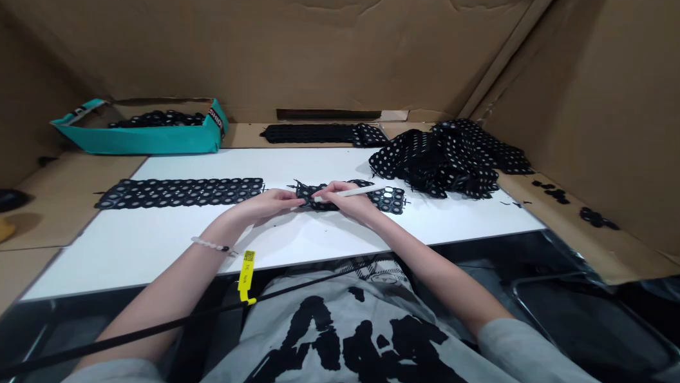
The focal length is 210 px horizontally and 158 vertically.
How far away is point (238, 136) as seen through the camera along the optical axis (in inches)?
24.24

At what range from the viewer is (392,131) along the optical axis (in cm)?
72.6

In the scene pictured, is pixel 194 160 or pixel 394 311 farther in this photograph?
pixel 194 160

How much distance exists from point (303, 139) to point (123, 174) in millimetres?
420

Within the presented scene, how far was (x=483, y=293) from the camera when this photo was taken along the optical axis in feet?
0.95

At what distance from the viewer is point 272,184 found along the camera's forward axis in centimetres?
47.2

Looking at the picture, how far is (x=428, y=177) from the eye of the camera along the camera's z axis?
17.51 inches

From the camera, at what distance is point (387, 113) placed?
79.9 centimetres

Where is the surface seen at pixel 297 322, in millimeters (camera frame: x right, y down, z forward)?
(-71, 288, 351)

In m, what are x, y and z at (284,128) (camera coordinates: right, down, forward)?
(-0.168, -0.251, 0.623)

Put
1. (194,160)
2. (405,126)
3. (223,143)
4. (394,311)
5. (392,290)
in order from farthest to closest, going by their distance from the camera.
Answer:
(405,126)
(223,143)
(194,160)
(392,290)
(394,311)

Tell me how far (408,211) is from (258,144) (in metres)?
0.47

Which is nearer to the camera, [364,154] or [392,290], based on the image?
[392,290]

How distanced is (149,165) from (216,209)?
25.9 centimetres

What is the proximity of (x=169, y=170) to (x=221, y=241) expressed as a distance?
338mm

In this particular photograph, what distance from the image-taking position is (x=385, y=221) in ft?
1.11

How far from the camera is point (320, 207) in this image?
16.44 inches

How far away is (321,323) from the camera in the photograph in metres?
0.33

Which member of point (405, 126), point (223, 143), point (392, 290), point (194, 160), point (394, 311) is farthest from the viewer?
point (405, 126)

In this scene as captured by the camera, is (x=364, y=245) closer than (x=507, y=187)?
Yes

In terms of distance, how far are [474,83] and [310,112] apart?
54.6 centimetres

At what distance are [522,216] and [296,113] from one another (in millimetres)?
742

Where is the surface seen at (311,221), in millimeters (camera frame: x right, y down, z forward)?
(-55, 77, 399)
